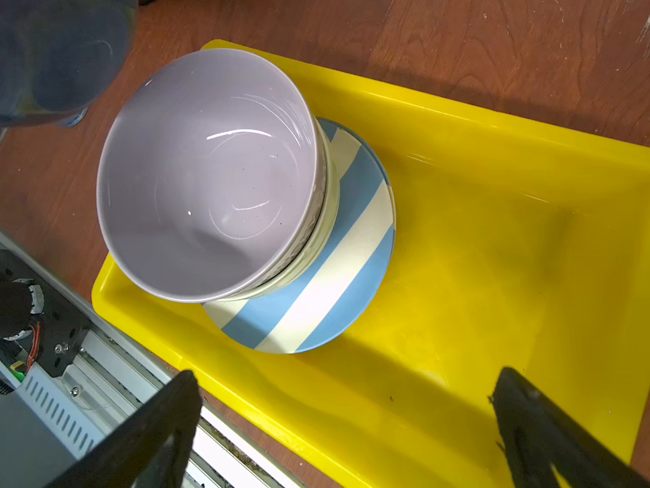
1. Relative to the gripper, how far over to the left or right is the pale bowl located at x=328, y=213?
0.4 inches to the left.
2. How far forward along the gripper's pointing direction does the pale bowl located at x=328, y=213 sit relative to the gripper's fingertips?
4.8 inches.
